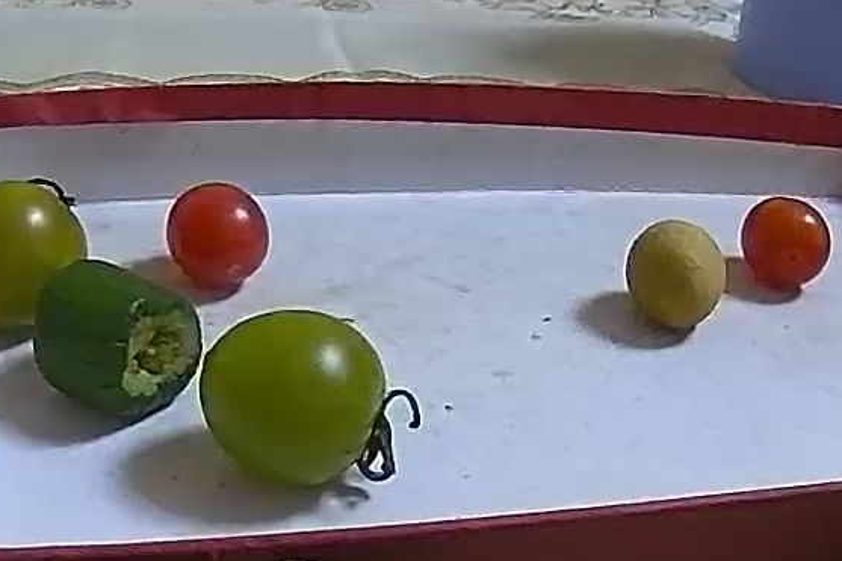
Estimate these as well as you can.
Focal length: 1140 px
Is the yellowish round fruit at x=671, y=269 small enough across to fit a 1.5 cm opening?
No.
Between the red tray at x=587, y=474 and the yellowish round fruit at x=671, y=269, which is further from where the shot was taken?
The yellowish round fruit.
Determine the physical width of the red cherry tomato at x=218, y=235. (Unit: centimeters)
Around 2.5 cm.
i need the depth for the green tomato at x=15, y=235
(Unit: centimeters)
Around 25.0 cm.
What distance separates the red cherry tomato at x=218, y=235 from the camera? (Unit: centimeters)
Around 27.6 cm.
